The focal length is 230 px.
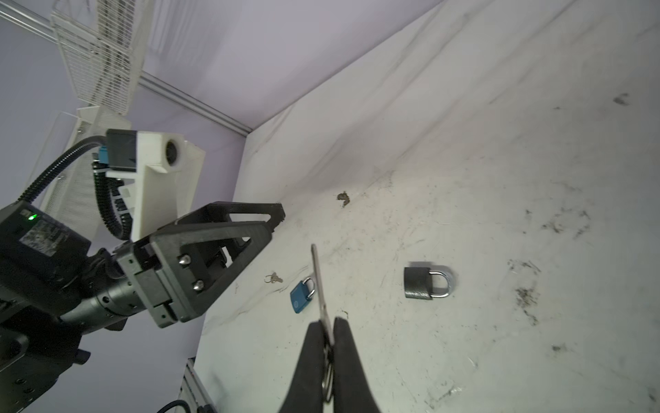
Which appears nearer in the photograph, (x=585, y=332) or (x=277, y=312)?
(x=585, y=332)

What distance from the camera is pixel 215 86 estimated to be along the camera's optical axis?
67.3 cm

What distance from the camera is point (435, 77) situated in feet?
1.054

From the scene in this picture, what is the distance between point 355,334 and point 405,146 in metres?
0.250

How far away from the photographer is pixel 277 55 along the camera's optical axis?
0.530m

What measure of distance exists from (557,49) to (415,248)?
233 millimetres

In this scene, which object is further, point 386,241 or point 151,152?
point 386,241

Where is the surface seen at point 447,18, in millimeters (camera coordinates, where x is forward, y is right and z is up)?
(332, 174, 243)

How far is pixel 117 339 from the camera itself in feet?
2.029

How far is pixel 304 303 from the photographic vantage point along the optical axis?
0.381 metres

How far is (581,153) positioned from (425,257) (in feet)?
0.522

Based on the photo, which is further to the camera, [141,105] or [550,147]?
[141,105]

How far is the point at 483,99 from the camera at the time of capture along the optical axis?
26.6 centimetres

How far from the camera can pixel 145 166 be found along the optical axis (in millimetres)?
182

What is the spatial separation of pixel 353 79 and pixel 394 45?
0.090 m

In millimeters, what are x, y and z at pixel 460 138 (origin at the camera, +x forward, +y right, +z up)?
(274, 159, 68)

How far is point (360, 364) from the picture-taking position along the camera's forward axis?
0.070m
